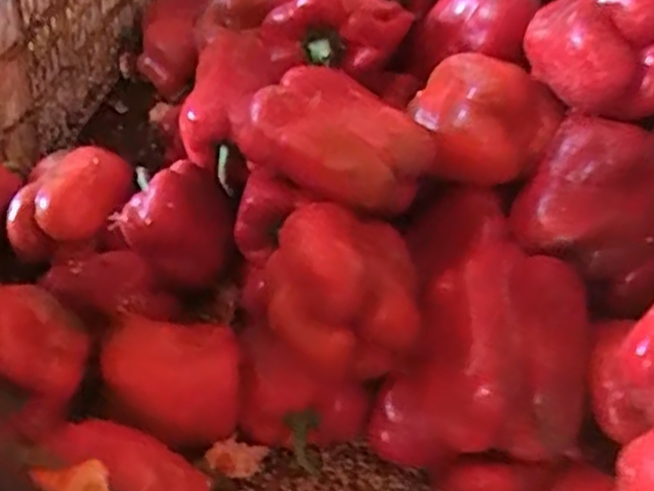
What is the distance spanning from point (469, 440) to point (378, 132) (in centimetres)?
21.2

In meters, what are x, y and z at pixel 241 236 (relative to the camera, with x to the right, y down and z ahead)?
(-0.064, -0.006, 0.580)

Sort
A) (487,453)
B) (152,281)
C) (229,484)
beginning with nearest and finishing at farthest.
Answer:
1. (487,453)
2. (229,484)
3. (152,281)

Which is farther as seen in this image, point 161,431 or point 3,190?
point 3,190

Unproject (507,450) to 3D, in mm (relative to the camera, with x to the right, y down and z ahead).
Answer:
(108, 123, 470)

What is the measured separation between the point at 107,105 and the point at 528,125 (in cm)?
51.1

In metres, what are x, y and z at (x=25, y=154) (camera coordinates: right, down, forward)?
(-0.278, -0.084, 0.706)

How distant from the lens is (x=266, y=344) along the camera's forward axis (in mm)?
512

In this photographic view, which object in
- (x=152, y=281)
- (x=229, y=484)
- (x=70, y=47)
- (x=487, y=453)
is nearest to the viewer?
(x=487, y=453)

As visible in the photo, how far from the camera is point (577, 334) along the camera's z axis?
1.578ft

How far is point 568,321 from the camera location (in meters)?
0.482

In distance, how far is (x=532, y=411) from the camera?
1.475ft

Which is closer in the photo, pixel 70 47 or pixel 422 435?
pixel 422 435

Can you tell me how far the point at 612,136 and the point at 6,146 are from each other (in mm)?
508

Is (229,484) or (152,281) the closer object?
(229,484)

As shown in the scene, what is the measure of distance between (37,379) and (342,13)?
35.0 cm

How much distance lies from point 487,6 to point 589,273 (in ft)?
0.799

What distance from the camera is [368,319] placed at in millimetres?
466

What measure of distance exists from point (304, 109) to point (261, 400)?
0.206 meters

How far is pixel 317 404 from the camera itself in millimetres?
520

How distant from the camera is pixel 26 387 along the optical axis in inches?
19.58

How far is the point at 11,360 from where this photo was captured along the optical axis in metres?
0.494

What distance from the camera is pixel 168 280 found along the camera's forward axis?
2.014 ft
